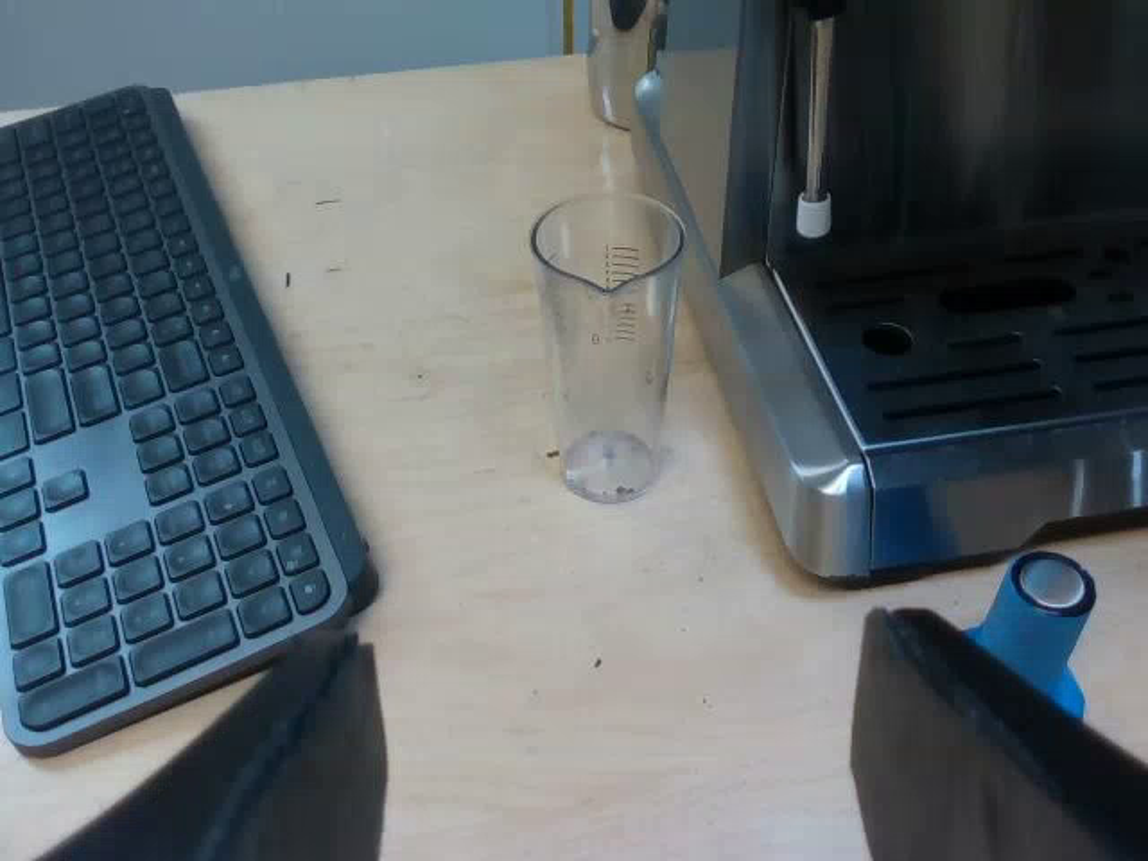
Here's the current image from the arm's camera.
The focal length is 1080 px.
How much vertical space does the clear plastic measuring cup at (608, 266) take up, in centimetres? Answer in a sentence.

It's 11.3 centimeters tall.

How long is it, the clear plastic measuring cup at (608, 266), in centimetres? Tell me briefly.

Somewhere around 12.0 centimeters.

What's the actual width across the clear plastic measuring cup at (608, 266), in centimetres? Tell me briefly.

Close to 4.6 centimeters.

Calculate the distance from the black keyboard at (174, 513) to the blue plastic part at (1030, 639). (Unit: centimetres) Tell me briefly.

Around 30.5 centimeters, point to point.

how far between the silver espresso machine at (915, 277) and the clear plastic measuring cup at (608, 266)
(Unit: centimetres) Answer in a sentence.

They're about 13.0 centimeters apart.

